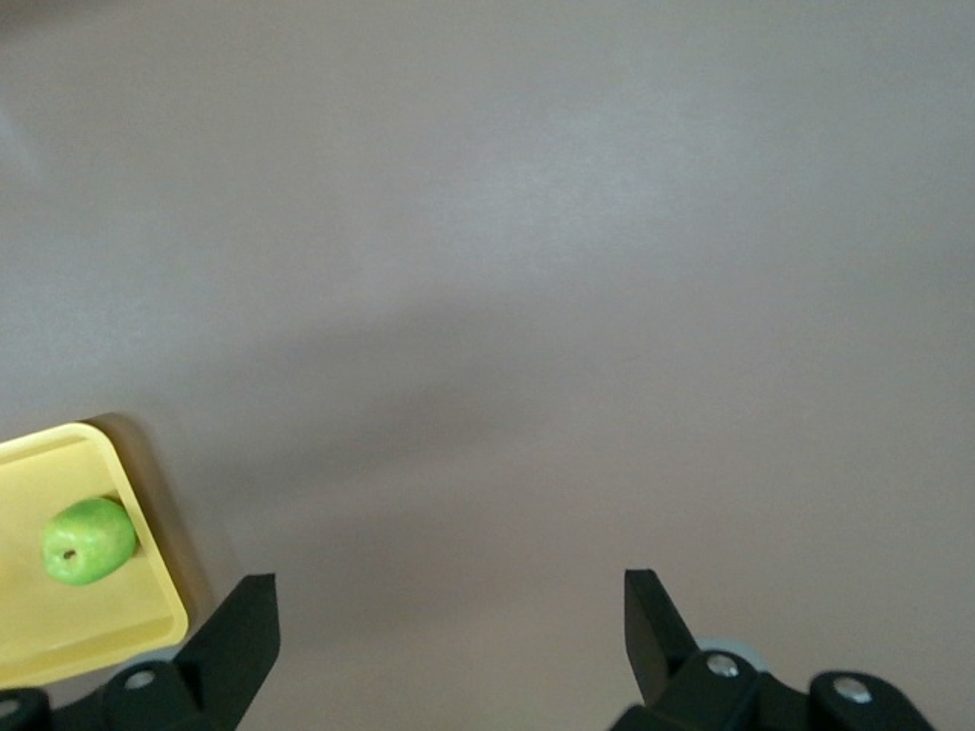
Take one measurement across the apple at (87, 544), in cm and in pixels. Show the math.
Real size ≈ 7.7 cm
Opposite edges: (67, 509), (106, 576)
Size in the image = √((106 − 67)² + (576 − 509)²) = 78 px
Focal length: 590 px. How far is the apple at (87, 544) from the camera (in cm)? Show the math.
Depth = focal length × real size ÷ size in the image = 590 × 7.7 ÷ 78 = 58.2 cm
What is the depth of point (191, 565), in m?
0.649
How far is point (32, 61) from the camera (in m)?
0.540
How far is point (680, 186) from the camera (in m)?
0.564
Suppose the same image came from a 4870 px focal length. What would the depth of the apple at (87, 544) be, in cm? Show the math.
Depth = focal length × real size ÷ size in the image = 4870 × 7.7 ÷ 78 = 480.8 cm
